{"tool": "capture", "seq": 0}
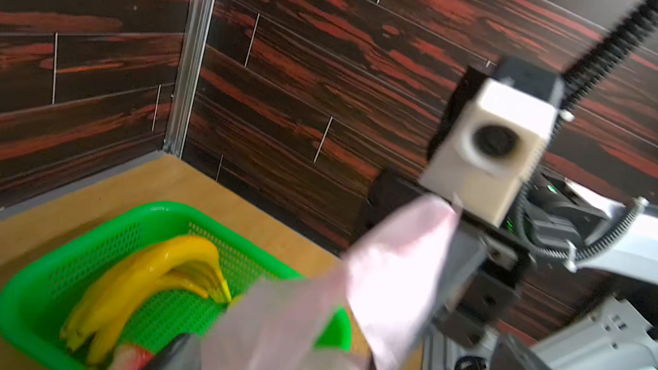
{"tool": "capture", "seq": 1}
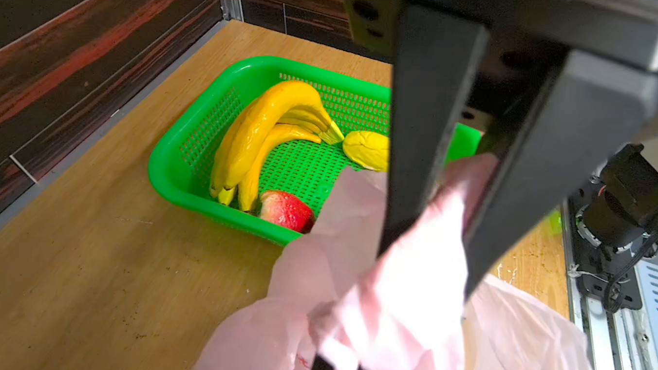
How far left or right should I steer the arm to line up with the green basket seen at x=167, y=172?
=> Left 7.6 inches
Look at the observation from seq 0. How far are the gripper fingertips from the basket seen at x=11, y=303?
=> 16.8 inches
